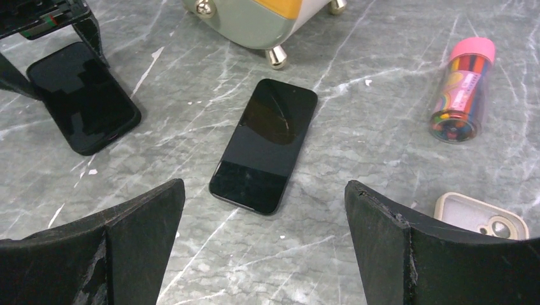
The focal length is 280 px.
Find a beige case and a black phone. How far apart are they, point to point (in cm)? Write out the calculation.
Beige case: pixel (461, 211), depth ≈ 25.9 cm
Black phone: pixel (94, 112), depth ≈ 30.0 cm
Difference in the image plane ≈ 38.7 cm
Depth difference = 30.0 − 25.9 = 4.1 cm
Straight-line distance = √(difference in the image plane² + depth difference²) = √(38.7² + 4.1²) = 38.9 cm
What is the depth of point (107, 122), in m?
0.294
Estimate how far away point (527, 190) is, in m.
0.270
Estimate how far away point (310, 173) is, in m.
0.277
